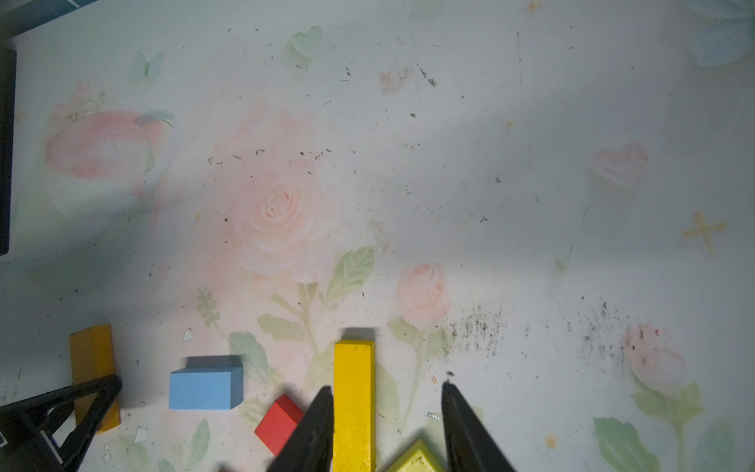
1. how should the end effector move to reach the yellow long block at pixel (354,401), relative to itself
2.0 centimetres to the left, 10.1 centimetres down, 6.6 centimetres forward
